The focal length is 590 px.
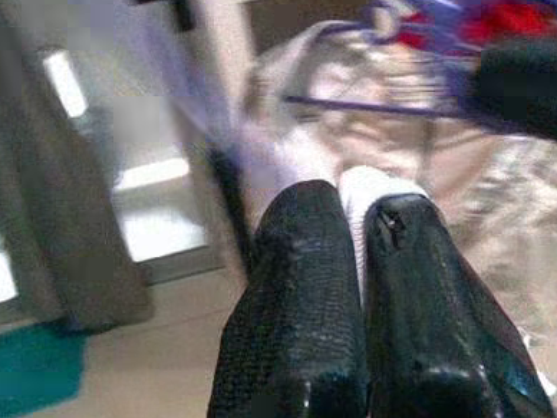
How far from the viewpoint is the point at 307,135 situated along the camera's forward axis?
0.621 m

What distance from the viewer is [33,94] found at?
1152 mm

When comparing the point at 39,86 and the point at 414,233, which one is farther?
the point at 39,86

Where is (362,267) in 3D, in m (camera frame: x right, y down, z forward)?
(0.011, 0.008, 0.078)

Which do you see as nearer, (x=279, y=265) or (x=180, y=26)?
(x=279, y=265)

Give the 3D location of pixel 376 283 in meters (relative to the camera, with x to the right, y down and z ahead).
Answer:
(0.012, 0.009, 0.072)

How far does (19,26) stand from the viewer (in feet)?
3.646

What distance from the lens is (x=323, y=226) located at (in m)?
0.076

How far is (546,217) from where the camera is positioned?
0.515 meters

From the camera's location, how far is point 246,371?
63mm

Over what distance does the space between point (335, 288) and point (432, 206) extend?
25 mm

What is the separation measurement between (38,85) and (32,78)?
0.68 inches

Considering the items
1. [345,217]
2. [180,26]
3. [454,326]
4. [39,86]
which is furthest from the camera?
[39,86]

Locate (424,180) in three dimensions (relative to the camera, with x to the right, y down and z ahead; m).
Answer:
(0.151, -0.030, 0.598)

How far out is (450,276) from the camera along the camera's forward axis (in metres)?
0.068

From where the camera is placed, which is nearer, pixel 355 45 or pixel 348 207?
pixel 348 207

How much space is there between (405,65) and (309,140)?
131 millimetres

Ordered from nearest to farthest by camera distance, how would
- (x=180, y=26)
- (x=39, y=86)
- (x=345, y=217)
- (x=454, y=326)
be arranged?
(x=454, y=326), (x=345, y=217), (x=180, y=26), (x=39, y=86)

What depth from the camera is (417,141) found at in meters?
0.587

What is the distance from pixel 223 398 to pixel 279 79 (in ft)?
1.797

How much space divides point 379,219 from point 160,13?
0.474 m

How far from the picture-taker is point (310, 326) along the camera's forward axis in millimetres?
62
